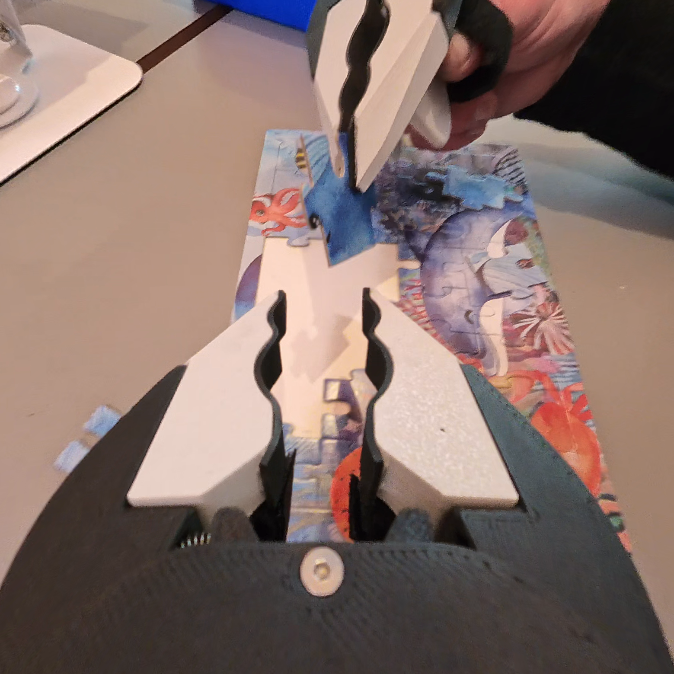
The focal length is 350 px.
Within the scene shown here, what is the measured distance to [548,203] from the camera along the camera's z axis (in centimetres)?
27.8

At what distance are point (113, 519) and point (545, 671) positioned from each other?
0.214ft

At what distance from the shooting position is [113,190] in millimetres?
255

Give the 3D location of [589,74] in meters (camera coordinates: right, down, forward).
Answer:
(0.153, -0.160, 0.215)

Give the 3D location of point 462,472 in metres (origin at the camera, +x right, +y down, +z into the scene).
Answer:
(0.024, 0.026, 0.068)

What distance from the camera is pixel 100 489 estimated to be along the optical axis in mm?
63

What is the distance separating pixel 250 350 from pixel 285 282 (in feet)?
0.455

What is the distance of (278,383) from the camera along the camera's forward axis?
20.2cm

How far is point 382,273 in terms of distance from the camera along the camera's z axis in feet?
0.784

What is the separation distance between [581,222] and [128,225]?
337 millimetres

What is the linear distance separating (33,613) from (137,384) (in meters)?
0.166

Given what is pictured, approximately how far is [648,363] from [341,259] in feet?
0.705

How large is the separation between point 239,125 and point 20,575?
329 millimetres

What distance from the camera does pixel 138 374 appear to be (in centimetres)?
19.8

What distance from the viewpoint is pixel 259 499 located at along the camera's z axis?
0.239ft

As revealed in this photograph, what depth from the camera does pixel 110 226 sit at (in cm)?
24.1

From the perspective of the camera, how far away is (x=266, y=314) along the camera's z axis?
115mm

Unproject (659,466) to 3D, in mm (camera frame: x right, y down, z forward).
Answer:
(175, 71, 199)
